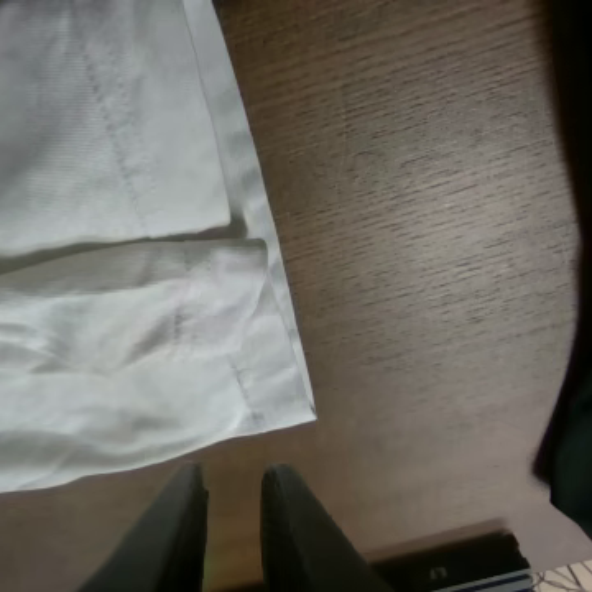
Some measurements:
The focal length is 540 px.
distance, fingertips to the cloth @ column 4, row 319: 0.13 m
